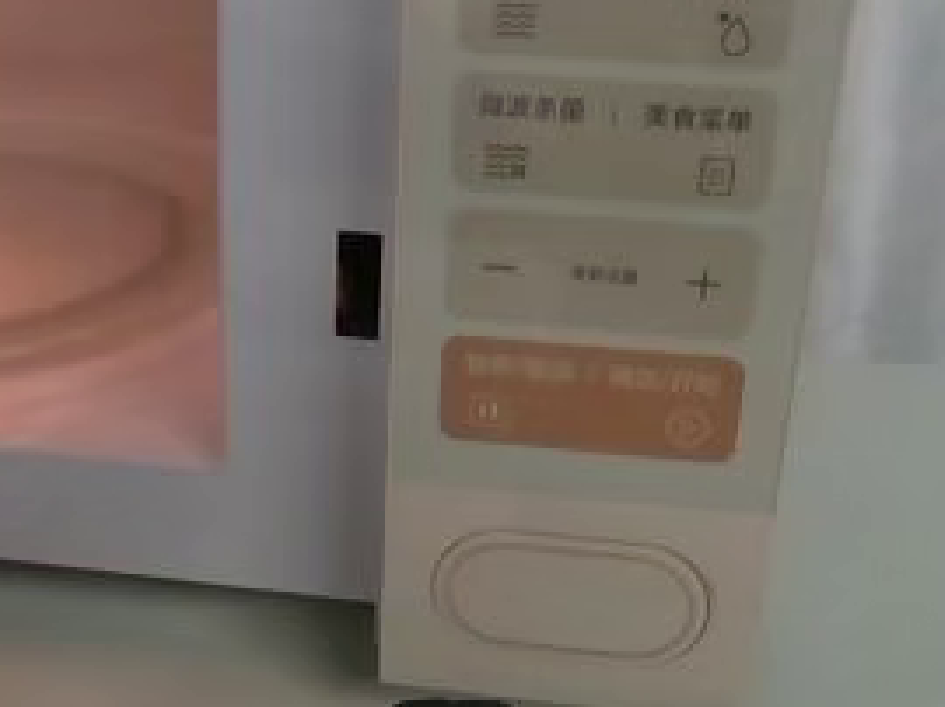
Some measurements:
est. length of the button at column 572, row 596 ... 5.8 centimeters
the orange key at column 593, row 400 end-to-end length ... 5.8 centimeters
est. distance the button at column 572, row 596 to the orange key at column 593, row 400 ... 4.6 centimeters
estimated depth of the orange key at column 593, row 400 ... 27.2 centimeters
